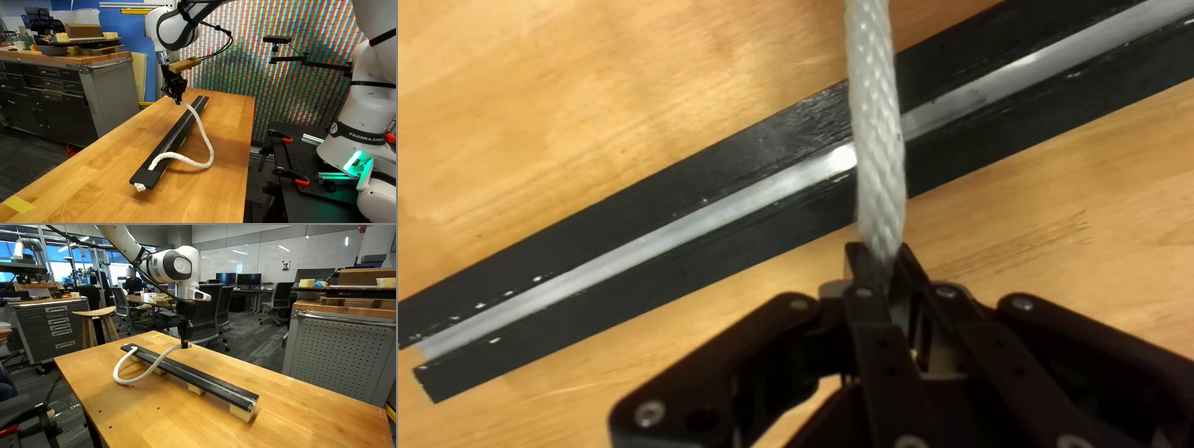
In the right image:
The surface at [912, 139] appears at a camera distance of 22.6 centimetres.
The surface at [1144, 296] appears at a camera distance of 28.1 centimetres.
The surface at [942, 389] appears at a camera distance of 9.3 centimetres.
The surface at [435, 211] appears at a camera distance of 32.9 centimetres.
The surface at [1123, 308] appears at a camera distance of 28.4 centimetres.
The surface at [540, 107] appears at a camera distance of 30.3 centimetres.
